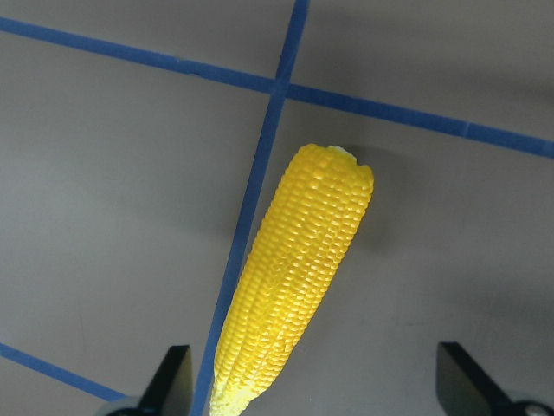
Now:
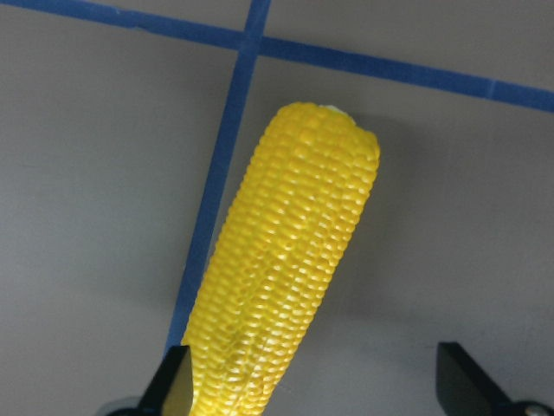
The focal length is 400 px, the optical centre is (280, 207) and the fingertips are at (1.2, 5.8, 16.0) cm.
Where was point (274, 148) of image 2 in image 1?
[295, 180]
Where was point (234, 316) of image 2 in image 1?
[265, 297]
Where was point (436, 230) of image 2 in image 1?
[419, 236]
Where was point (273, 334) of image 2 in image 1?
[292, 310]
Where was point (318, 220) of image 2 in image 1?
[325, 233]
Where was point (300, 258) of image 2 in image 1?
[312, 259]
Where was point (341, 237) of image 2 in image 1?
[342, 243]
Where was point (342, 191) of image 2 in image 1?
[343, 212]
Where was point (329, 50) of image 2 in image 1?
[340, 96]
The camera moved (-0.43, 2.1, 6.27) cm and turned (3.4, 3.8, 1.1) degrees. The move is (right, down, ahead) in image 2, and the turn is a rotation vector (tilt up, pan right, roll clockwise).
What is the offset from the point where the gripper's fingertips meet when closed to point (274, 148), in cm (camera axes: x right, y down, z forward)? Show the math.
In image 1: (295, 180)
Lens distortion: small
Corrected for the turn = (295, 180) rotated by (-3.4, -3.8, -1.1) degrees = (268, 204)
Parallax in y = 204 - 148 = 56 px
Pixels from centre = 204 - 207 = -3 px
Depth = (focal length * move down - pixels from centre * move ahead) / parallax = (400 * 2.1 - (-3) * 6.27) / 56 = (840 - (-18.81)) / 56 = 858.81 / 56 = 15.3 cm
Right of the camera = (x - centre x) * depth / focal length = (274 - 280) * 15.3 / 400 = -0.2 cm
Down from the camera = (y - centre y) * depth / focal length = (148 - 207) * 15.3 / 400 = -2.3 cm
Offset = (right, down, depth) - fingertips = (-0.2, -2.3, 15.3) - (1.2, 5.8, 16.0) = (-1.4, -8.1, -0.7) cm
Is that point where the fingertips would close? no
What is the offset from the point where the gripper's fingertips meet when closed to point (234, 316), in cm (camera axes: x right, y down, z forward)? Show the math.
In image 1: (265, 297)
Lens distortion: small
Corrected for the turn = (265, 297) rotated by (-3.4, -3.8, -1.1) degrees = (240, 323)
Parallax in y = 323 - 316 = 7 px, too small to triangulate
Depth: about 15.2 cm
Right of the camera = (x - centre x) * depth / focal length = (234 - 280) * 15.2 / 400 = -1.7 cm
Down from the camera = (y - centre y) * depth / focal length = (316 - 207) * 15.2 / 400 = 4.1 cm
Offset = (right, down, depth) - fingertips = (-1.7, 4.1, 15.2) - (1.2, 5.8, 16.0) = (-2.9, -1.7, -0.8) cm
Is that point where the fingertips would close? maybe
